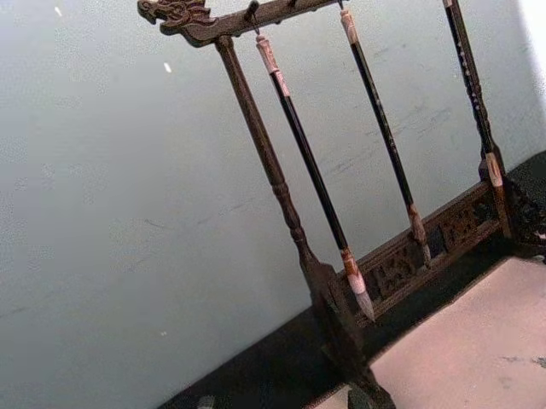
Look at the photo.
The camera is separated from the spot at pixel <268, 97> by 40.7cm.
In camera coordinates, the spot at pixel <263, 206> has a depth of 42.4cm.
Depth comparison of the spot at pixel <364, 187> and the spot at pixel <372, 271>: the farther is the spot at pixel <364, 187>.
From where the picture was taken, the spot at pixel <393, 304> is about 27.8cm away.
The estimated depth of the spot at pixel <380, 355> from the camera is 28.2cm.
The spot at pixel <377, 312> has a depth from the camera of 27.8cm.
